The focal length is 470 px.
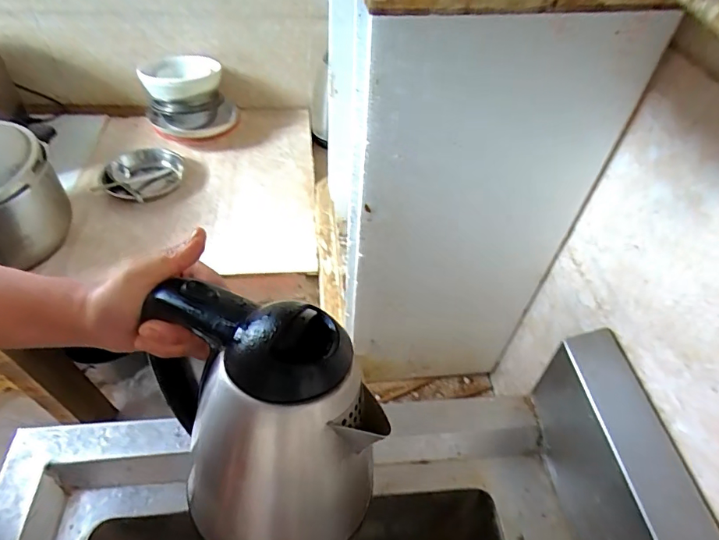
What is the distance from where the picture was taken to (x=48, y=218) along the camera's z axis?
2.694ft

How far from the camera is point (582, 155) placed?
0.445 meters

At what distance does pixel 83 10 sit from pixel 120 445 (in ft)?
3.075

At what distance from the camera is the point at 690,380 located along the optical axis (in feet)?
1.231

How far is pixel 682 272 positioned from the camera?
381mm

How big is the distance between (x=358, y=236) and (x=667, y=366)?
0.304 meters

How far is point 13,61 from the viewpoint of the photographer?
3.377 ft

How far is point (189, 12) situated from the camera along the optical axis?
99.4 cm

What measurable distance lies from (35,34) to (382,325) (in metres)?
0.998

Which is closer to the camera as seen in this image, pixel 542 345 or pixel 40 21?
pixel 542 345

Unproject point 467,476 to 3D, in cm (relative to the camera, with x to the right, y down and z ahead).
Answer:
(11.5, 22.0, 50.6)

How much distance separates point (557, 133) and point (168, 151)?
2.780 ft

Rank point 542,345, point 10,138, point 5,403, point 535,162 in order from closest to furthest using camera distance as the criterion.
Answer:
point 535,162 < point 542,345 < point 10,138 < point 5,403

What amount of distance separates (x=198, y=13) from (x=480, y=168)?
33.64 inches

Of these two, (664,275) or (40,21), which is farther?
(40,21)

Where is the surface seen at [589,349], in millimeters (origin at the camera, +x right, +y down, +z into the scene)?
(225, 77, 464)

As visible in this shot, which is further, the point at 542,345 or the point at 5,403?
the point at 5,403

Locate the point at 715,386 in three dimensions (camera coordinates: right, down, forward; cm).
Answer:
(26.4, 8.6, 35.2)

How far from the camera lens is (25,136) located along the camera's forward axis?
77.3 cm

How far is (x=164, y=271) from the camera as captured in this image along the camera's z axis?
0.326 metres

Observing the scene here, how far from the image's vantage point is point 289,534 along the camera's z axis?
0.323 metres

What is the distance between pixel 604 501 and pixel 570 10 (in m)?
0.452

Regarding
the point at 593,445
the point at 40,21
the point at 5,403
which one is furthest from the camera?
the point at 5,403
